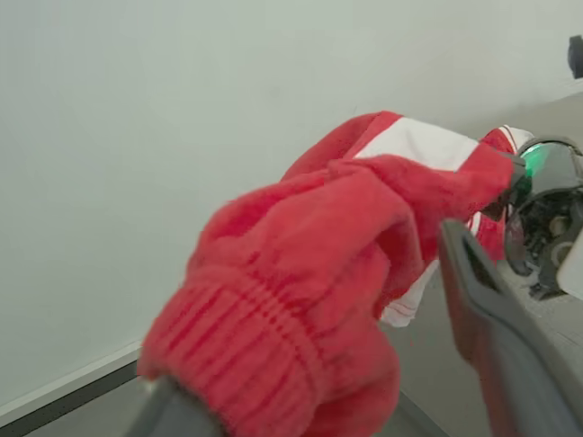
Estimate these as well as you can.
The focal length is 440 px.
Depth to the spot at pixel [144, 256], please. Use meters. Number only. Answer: 0.678
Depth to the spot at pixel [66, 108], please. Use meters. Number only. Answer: 0.526
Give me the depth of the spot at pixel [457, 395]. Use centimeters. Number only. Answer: 53.4
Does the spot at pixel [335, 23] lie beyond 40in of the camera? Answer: nope
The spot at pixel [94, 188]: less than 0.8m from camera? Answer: yep
